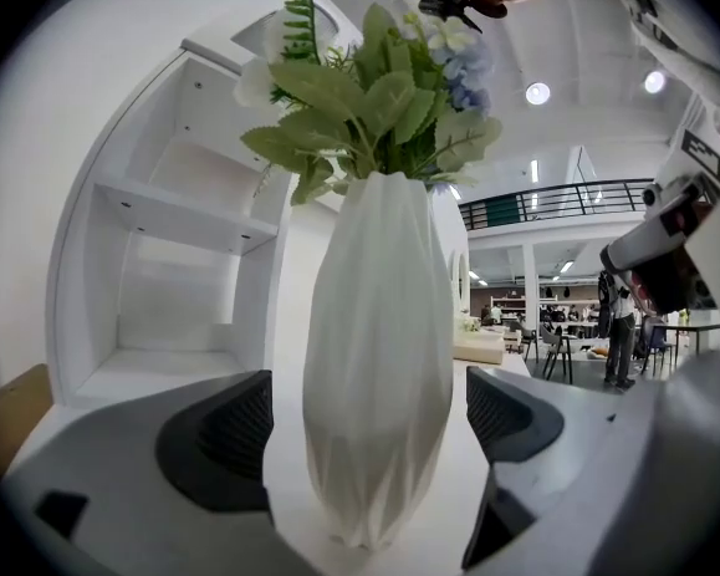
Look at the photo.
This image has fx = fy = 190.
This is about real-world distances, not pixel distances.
Operator: Quick check: how far is point (454, 212) from point (226, 356)?
Robot: roughly 7.8 ft
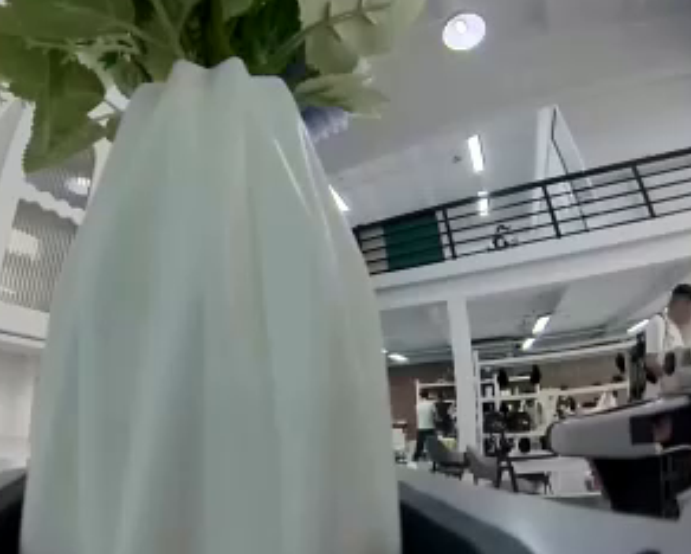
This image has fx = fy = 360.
Operator: Quick check: how far is point (476, 256) from point (396, 292)?
Robot: roughly 3.6 ft
